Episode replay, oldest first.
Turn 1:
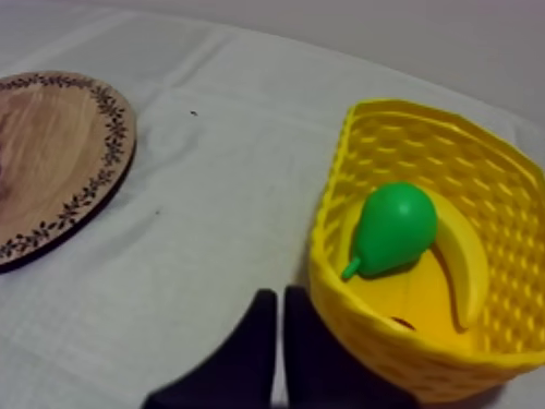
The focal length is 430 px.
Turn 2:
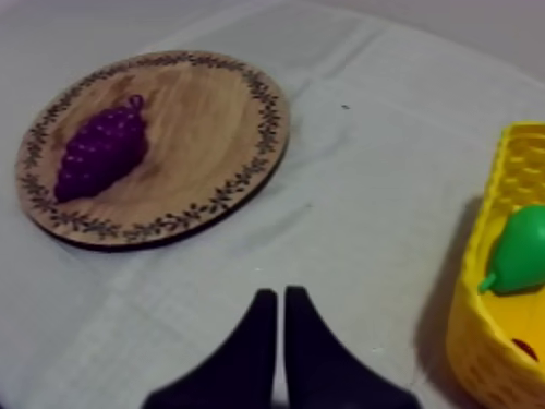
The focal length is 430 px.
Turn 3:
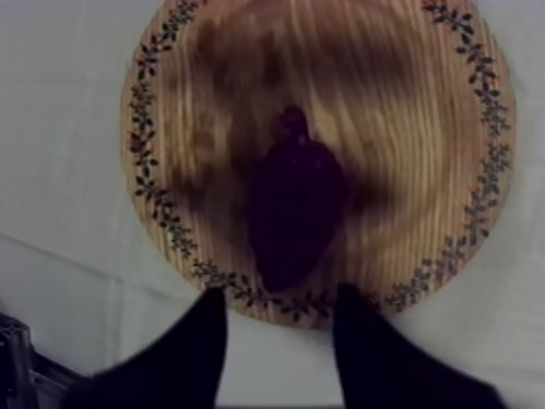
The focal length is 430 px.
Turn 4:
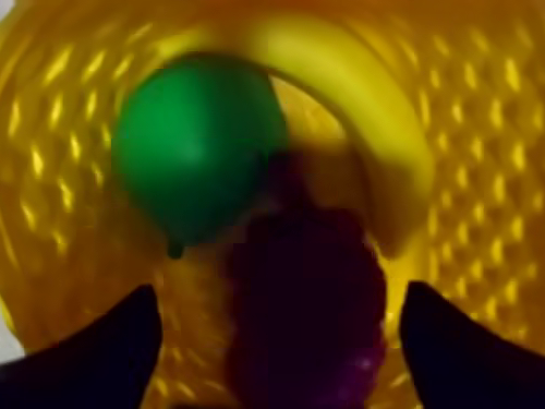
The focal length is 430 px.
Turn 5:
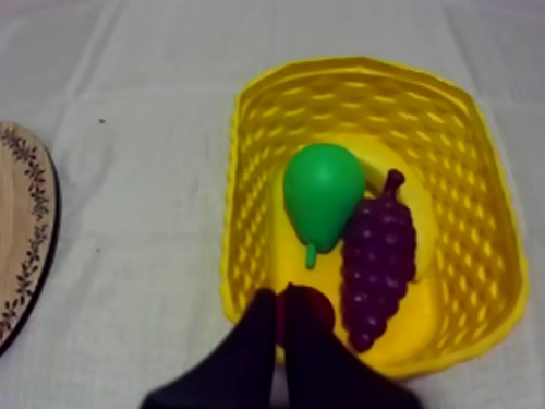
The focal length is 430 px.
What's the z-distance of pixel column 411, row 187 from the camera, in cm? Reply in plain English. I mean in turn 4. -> It's roughly 18.3 cm from the lens.
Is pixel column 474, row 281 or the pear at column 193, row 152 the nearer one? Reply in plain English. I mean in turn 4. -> Looks like the pear at column 193, row 152.
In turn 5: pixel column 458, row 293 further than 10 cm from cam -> Yes
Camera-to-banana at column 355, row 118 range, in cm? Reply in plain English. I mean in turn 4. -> It's roughly 16.6 cm from the lens.
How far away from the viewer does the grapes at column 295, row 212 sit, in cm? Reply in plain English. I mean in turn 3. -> The camera is 27.0 cm from the grapes at column 295, row 212.
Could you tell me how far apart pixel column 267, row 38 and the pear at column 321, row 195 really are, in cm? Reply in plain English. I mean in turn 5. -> Best guess: 25.6 cm.
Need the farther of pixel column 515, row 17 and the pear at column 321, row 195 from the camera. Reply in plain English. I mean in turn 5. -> Pixel column 515, row 17.
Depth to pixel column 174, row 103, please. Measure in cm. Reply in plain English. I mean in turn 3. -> Its depth is about 32.1 cm.
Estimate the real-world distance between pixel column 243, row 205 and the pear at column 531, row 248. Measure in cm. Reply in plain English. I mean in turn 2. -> Straight line: 24.3 cm.
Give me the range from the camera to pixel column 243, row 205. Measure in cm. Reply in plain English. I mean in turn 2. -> I'd estimate 37.1 cm.
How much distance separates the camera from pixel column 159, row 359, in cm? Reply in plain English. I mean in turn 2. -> Approximately 28.4 cm.
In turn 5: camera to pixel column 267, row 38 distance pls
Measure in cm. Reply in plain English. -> The depth is 47.3 cm.
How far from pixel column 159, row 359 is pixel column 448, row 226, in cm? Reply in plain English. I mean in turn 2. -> Somewhere around 26.5 cm.
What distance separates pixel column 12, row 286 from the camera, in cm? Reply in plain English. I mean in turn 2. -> 31.7 cm or so.
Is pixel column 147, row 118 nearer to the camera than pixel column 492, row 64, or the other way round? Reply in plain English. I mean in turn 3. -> Pixel column 492, row 64, I think.
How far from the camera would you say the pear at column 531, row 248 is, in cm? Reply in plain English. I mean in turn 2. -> 28.2 cm or so.
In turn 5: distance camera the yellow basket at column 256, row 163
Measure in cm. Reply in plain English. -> 31.6 cm.
